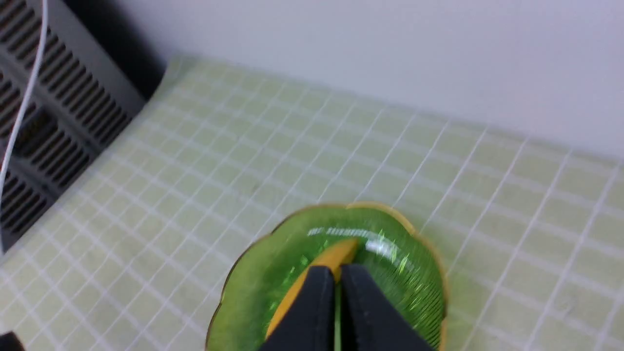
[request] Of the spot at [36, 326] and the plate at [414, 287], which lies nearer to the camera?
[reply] Of the spot at [36, 326] and the plate at [414, 287], the one in front from the camera's view is the plate at [414, 287].
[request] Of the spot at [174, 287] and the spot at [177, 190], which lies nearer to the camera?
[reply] Of the spot at [174, 287] and the spot at [177, 190], the one in front from the camera's view is the spot at [174, 287].
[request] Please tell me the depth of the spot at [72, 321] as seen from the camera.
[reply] From the lens, the spot at [72, 321] is about 54.4 centimeters away.
